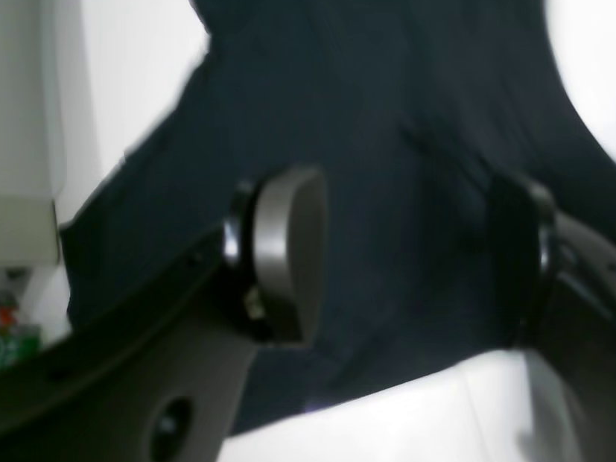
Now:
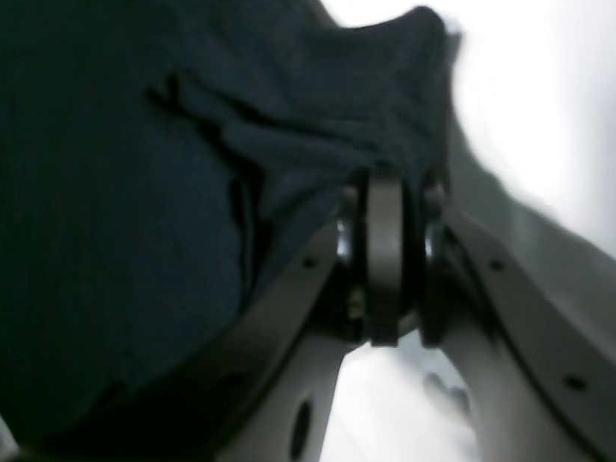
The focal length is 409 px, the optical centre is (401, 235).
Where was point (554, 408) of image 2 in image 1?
on the gripper
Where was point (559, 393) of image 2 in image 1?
on the gripper
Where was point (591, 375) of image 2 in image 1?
on the gripper
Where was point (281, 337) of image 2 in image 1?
on the gripper
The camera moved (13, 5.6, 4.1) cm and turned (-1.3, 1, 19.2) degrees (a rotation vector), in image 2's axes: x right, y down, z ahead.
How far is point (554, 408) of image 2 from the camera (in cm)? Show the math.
Same point in image 1: it moves with the camera, so can't triangulate
Depth by eye ≈ 5.3 cm
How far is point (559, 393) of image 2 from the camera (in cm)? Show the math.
Same point in image 1: it moves with the camera, so can't triangulate
Depth by eye ≈ 5.5 cm
